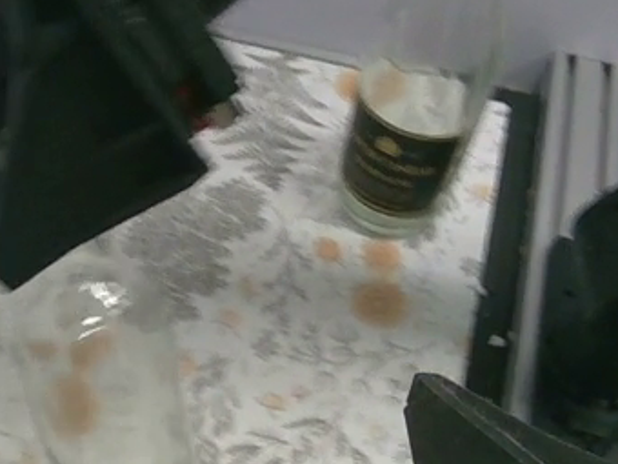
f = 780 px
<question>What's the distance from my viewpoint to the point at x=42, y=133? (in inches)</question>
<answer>8.8 inches</answer>
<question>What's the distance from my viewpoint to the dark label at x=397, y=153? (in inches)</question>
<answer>20.4 inches</answer>
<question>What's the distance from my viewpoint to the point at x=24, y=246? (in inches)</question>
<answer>9.5 inches</answer>
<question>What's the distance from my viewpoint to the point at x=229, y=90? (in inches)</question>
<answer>9.3 inches</answer>
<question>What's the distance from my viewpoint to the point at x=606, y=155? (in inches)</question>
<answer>26.2 inches</answer>
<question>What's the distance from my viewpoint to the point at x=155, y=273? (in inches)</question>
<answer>21.6 inches</answer>
